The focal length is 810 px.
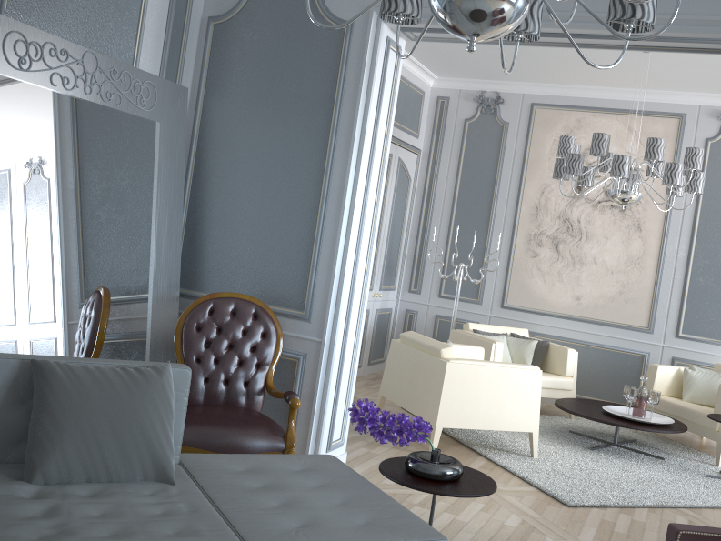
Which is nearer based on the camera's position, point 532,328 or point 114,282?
point 114,282

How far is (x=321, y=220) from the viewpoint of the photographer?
12.6ft

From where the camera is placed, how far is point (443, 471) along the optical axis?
273cm

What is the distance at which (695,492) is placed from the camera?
4621 mm

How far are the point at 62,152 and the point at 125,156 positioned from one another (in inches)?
15.6

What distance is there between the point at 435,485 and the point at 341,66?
2.05 meters

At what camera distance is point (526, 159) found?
23.3 ft

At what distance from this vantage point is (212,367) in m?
3.67

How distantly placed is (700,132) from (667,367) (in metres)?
1.99

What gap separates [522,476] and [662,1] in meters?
2.53

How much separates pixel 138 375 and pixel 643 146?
5439 mm

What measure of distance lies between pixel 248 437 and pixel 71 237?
1107 mm

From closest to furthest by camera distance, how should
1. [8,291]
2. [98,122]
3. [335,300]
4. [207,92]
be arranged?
[8,291], [98,122], [335,300], [207,92]

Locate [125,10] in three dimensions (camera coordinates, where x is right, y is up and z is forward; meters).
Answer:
(-1.06, 1.17, 3.61)

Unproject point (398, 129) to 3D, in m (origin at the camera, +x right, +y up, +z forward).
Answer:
(0.33, 1.21, 6.90)

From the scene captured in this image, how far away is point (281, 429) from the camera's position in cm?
349

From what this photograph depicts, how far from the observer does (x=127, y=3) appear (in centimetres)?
362

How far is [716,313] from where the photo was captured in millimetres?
6498

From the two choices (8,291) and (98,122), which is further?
(98,122)

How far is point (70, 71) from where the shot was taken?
130 inches

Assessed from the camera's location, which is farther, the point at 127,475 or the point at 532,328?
the point at 532,328

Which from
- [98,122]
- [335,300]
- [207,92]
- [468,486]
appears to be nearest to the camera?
[468,486]

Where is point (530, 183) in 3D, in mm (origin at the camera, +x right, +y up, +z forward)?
(1504, 773, 7102)
